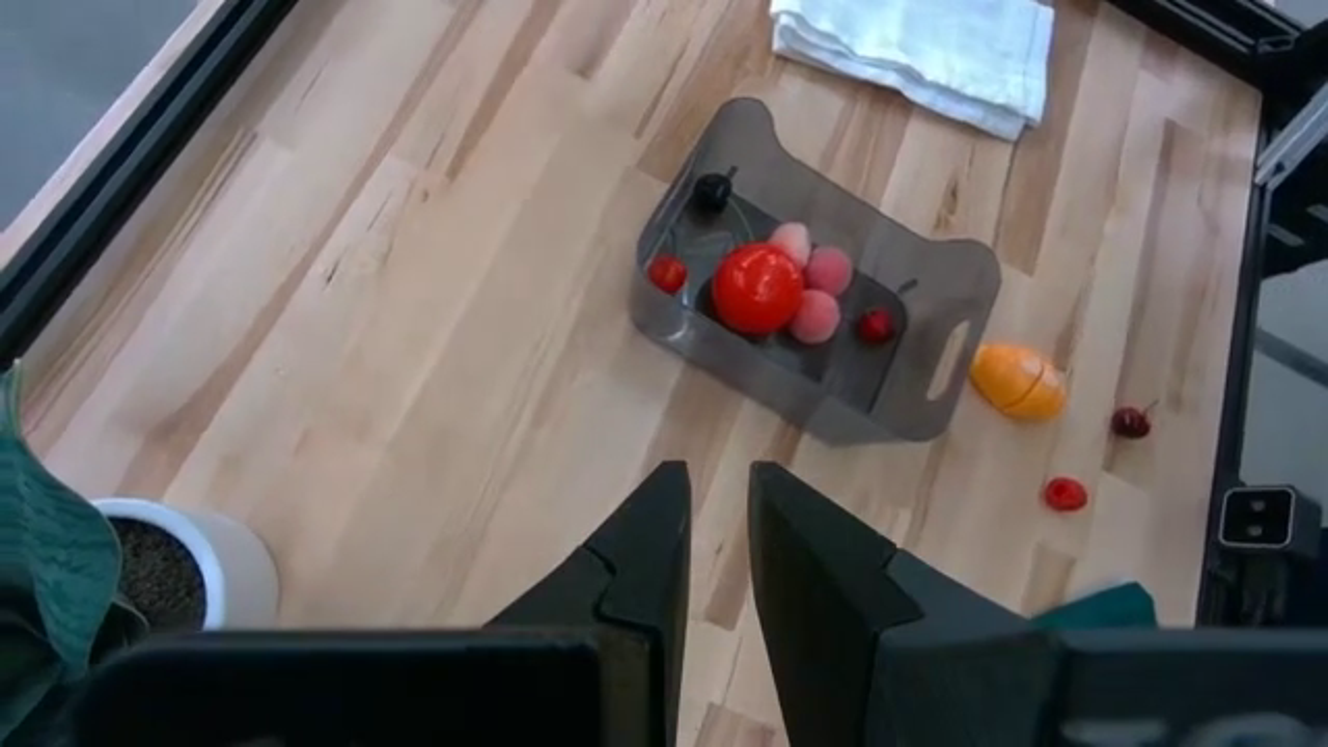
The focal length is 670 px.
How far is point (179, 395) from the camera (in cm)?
35.4
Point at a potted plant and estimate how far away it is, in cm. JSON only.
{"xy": [98, 559], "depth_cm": 18.0}
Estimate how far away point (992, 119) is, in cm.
52.7
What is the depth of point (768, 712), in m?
0.385
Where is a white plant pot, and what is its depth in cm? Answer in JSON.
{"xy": [229, 550], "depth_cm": 29.6}
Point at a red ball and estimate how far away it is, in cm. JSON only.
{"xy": [758, 277], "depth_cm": 40.2}
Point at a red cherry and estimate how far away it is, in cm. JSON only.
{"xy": [675, 272], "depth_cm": 41.8}
